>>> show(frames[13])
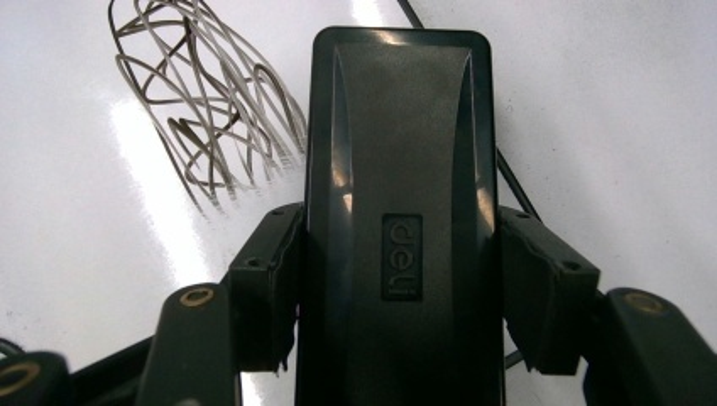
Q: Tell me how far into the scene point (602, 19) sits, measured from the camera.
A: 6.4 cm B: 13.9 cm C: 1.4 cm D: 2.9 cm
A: B
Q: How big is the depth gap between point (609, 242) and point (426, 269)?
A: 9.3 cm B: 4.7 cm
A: B
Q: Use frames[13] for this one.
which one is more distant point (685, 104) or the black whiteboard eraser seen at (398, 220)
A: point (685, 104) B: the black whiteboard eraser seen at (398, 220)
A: A
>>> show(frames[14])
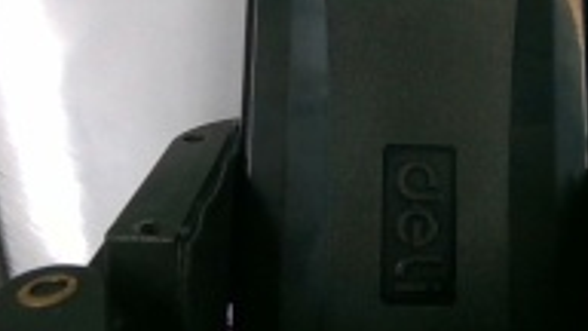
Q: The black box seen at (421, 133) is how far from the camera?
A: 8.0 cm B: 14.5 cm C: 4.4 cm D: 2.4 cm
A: A
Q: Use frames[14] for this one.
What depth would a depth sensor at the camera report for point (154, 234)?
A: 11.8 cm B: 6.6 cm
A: B
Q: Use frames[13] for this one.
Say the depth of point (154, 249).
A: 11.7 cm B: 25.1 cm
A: A
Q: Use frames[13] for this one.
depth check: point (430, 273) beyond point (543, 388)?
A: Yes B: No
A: B
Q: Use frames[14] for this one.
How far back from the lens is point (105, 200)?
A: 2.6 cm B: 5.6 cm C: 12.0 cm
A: C
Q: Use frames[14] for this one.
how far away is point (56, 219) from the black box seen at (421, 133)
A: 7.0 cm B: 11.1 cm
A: A
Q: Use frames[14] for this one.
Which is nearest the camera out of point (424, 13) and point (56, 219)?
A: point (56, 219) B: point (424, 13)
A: B
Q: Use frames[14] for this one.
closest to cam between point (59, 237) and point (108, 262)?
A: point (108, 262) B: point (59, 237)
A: A
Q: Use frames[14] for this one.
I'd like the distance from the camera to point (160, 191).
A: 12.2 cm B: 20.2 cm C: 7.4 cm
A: C
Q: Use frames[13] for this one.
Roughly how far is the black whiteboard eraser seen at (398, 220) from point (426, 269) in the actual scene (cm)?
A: 1.2 cm
